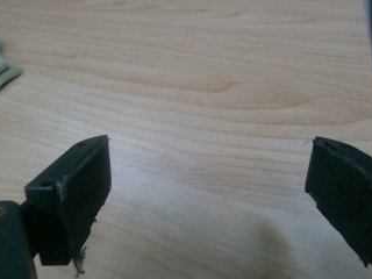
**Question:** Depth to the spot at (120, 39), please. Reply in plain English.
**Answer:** Its depth is about 22.1 centimetres.

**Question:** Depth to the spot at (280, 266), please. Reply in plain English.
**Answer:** Its depth is about 10.9 centimetres.

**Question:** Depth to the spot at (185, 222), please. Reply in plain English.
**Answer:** Its depth is about 12.2 centimetres.

